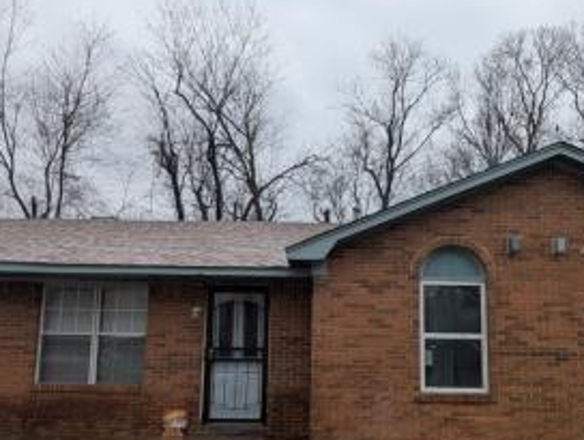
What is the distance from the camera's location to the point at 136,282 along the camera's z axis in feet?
36.0

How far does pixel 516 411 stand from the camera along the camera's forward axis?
8.81 meters

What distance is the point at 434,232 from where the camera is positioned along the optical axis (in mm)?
9623

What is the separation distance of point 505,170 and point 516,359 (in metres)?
2.89

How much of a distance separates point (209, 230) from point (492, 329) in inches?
272

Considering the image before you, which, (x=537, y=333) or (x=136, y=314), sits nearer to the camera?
(x=537, y=333)

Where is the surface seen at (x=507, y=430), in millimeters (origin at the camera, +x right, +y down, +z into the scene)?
(3190, 3119, 8759)

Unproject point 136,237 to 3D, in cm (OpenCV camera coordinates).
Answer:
(-308, 41, 1286)

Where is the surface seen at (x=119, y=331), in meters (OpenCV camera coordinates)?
(-2.93, 1.96, 10.82)

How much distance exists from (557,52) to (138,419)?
2357 cm

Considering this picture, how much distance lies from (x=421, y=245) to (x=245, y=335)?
138 inches

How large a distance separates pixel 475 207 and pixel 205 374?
530 cm

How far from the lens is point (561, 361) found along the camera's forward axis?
29.3 feet

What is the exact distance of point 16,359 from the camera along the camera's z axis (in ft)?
34.9

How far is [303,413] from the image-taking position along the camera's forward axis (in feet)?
33.0

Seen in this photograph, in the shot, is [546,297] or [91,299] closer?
[546,297]

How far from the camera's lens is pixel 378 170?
2930cm

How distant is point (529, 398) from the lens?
884 centimetres

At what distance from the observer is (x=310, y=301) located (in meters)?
10.7

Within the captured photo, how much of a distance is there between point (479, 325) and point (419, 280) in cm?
115

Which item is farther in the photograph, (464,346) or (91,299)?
(91,299)
